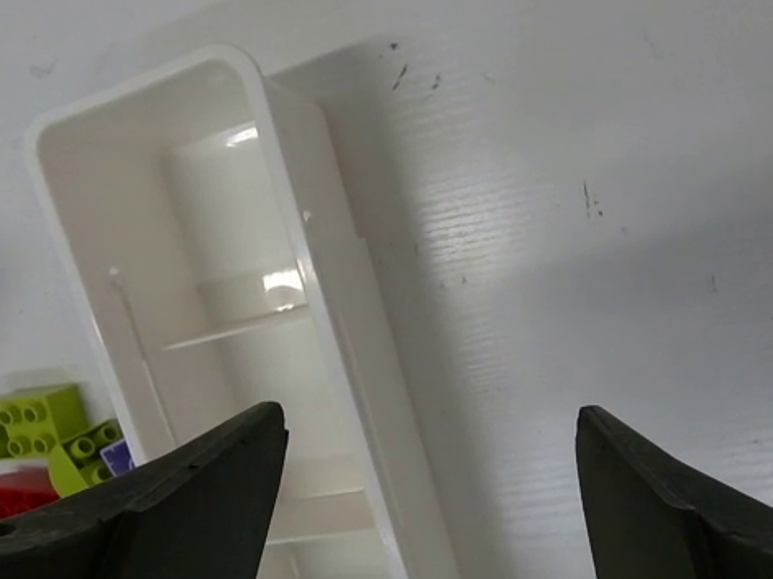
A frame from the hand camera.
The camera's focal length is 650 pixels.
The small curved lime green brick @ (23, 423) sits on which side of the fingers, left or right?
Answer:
left
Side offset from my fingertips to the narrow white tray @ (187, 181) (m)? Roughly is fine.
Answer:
0.11 metres to the left
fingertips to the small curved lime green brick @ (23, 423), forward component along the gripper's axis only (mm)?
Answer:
around 86 millimetres
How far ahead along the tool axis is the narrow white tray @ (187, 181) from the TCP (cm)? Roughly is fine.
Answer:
around 15 centimetres
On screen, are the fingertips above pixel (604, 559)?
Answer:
yes
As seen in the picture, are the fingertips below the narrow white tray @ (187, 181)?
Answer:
yes
